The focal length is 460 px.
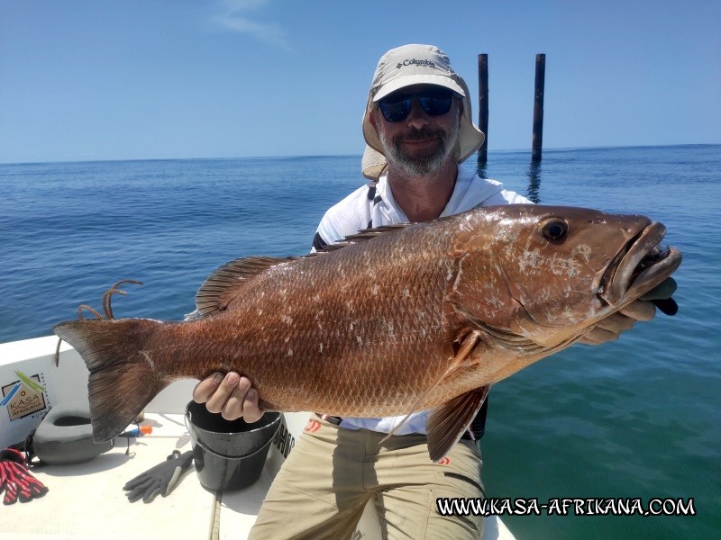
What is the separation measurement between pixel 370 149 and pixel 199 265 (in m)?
10.5

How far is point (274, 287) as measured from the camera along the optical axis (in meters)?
2.34

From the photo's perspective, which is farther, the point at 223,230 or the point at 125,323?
the point at 223,230

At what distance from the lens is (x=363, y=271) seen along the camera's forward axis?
7.01 ft

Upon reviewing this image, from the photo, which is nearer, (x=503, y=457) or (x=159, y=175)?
(x=503, y=457)

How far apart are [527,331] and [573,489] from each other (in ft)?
13.0

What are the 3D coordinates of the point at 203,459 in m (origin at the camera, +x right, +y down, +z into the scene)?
(-1.22, 1.47, 3.60)

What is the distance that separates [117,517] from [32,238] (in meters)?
18.8

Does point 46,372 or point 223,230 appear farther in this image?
point 223,230

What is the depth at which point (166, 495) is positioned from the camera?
367 cm

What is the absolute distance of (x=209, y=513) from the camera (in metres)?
3.52

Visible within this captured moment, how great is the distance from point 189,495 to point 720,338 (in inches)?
327

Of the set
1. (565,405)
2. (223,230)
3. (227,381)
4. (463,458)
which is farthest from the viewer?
(223,230)

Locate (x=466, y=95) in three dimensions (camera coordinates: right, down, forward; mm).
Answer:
(767, -1263, 3363)

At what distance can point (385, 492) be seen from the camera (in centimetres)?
293

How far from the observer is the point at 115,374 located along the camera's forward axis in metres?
2.40

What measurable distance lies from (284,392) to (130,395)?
822mm

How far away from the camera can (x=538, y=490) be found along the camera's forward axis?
4832 mm

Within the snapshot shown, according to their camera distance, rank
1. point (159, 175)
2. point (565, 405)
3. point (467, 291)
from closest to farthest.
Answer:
1. point (467, 291)
2. point (565, 405)
3. point (159, 175)

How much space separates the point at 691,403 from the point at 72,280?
13.6m

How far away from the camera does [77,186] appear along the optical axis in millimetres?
42875

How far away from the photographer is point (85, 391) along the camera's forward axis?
4.52 meters

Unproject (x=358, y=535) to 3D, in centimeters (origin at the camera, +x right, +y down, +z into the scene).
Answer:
(-2, 185, 323)
